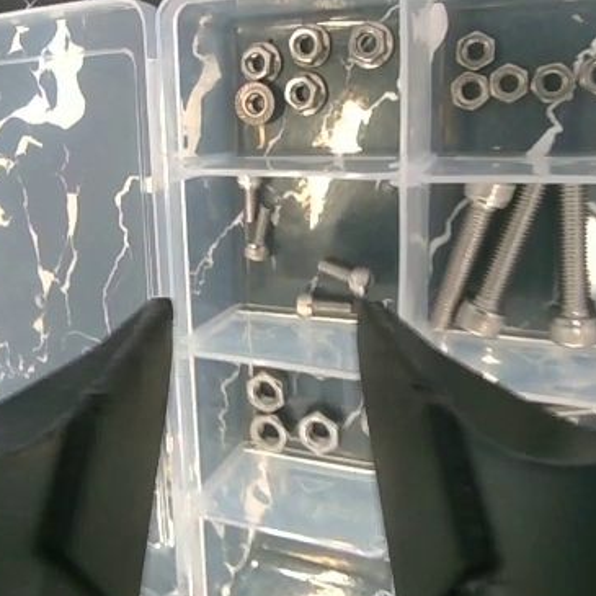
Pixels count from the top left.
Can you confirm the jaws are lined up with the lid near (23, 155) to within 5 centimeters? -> no
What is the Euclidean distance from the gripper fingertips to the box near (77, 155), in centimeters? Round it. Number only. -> 12
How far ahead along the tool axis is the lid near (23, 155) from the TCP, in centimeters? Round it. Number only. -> 10
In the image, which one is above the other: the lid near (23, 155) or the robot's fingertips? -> the lid near (23, 155)
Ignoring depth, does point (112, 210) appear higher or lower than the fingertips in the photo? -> higher
